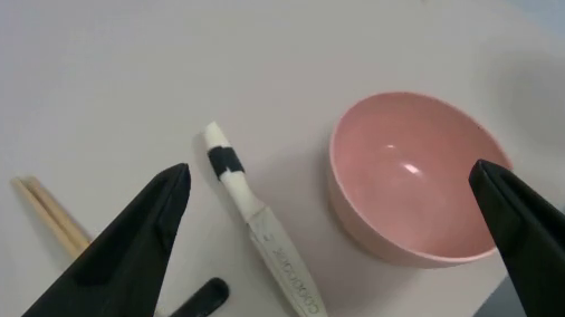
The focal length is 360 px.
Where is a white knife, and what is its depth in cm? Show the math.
Position in the image: (271, 242)
Edges: (254, 242), (282, 225)
Apparent span = √((282 - 254)² + (242 - 225)²) = 33 px
Actual span ≈ 2.6 cm
Depth = focal length · actual span / apparent span = 360 · 2.6 / 33 = 28.4 cm
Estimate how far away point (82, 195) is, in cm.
28.1
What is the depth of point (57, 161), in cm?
29.3
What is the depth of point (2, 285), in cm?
23.7
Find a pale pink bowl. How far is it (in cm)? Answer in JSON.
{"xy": [409, 143], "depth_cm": 33.9}
